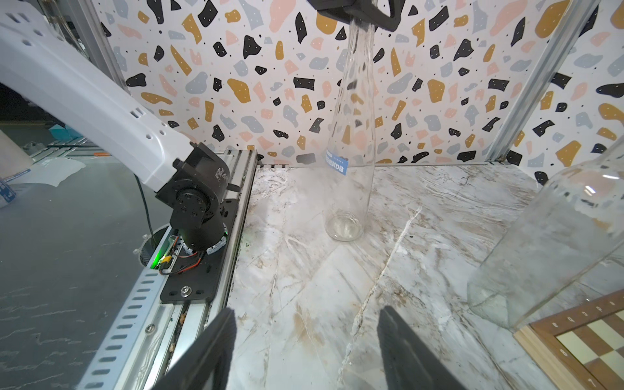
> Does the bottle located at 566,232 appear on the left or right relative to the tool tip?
Right
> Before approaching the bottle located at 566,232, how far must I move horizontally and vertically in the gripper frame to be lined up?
0.241 metres right, 0.033 metres down
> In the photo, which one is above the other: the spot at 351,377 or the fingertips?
The fingertips
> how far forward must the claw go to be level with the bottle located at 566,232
0.107 metres
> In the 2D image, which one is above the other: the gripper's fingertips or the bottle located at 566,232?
The bottle located at 566,232
